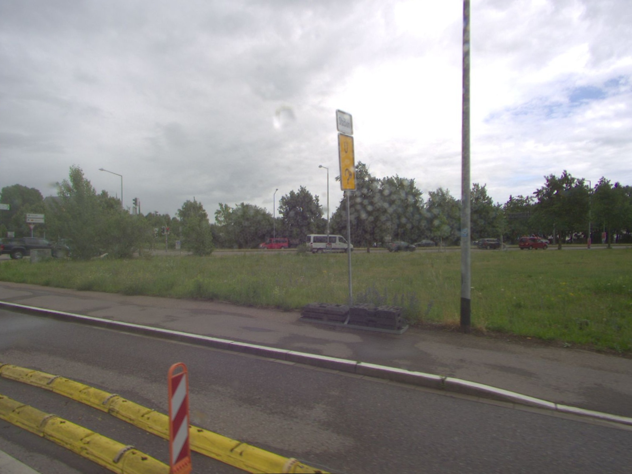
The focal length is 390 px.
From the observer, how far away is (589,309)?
6999 mm

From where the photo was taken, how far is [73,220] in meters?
23.1

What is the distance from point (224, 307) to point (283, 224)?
63122mm

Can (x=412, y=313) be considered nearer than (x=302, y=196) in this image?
Yes

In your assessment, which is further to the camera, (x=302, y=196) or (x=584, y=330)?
(x=302, y=196)

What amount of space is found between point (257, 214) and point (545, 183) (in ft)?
145

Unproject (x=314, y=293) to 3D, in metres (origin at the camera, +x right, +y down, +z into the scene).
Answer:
(-0.05, 1.37, 9.71)

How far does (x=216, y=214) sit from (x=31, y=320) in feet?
208

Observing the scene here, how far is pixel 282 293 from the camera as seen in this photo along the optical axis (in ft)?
28.2

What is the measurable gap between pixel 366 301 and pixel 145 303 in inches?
203

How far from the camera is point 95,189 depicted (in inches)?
1004

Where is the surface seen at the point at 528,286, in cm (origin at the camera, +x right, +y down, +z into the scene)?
(632, 144, 1197)

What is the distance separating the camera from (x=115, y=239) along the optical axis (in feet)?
82.9

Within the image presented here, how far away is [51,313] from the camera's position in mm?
7950

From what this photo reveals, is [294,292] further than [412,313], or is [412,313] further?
[294,292]

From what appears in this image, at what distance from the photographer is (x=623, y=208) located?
57055mm

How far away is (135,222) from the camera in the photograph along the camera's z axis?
26.7 metres

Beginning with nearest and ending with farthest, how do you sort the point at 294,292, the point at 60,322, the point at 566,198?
the point at 60,322, the point at 294,292, the point at 566,198

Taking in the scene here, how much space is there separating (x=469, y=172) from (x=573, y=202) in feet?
189

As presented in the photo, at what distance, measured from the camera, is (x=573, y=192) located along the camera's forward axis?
5338cm

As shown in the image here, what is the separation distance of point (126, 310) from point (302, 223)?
62.4 metres

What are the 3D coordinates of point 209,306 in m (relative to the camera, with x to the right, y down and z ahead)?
(-2.35, 1.48, 8.39)

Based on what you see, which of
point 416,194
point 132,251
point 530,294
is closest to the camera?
point 530,294
